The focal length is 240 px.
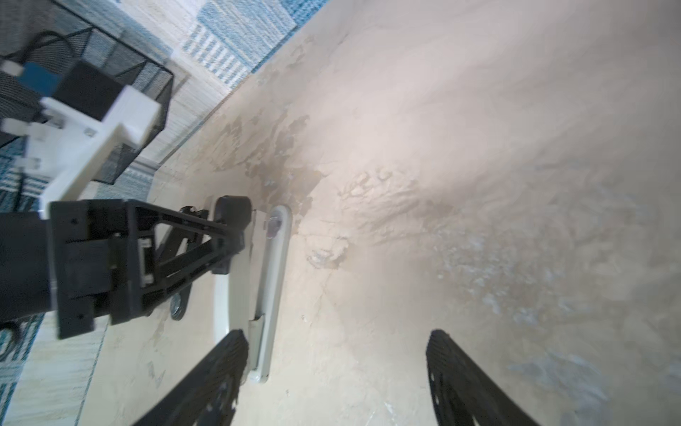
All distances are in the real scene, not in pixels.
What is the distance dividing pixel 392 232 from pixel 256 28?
0.428m

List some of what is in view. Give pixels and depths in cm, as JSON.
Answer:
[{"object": "stapler", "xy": [274, 280], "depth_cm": 23.2}]

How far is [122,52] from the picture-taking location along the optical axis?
437 mm

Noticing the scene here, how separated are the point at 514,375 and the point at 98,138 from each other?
261 millimetres

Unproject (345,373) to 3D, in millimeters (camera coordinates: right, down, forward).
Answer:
(6, 106, 167)

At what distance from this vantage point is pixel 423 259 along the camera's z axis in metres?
0.156

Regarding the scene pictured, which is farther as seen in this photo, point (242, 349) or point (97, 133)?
point (97, 133)

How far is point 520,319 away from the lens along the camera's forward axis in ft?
0.391

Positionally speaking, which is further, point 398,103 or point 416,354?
point 398,103

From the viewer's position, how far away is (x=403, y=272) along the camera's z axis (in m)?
0.162

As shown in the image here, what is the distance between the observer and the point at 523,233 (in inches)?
5.04

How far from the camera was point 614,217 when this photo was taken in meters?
0.109

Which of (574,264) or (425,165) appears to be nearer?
(574,264)

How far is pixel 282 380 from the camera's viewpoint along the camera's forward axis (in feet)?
0.649

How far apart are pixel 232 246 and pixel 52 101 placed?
12.8 cm

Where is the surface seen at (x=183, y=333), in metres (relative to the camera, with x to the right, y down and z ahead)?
(-0.206, 0.155, 0.322)

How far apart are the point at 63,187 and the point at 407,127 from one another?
0.740 ft

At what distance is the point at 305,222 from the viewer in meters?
0.236
